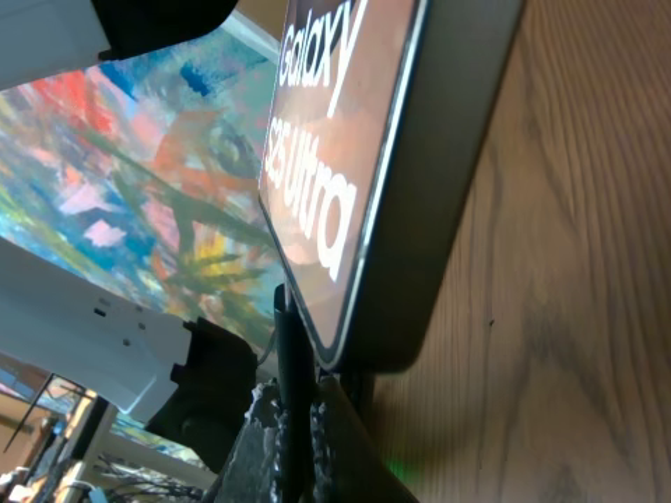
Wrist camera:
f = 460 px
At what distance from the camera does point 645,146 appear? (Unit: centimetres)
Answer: approximately 30.8 centimetres
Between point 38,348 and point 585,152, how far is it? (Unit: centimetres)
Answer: approximately 39.4 centimetres
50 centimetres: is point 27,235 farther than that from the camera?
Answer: yep
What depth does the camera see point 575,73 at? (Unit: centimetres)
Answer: approximately 39.8 centimetres
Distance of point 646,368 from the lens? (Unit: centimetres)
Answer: approximately 24.2 centimetres
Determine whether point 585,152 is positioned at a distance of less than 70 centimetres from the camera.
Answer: yep
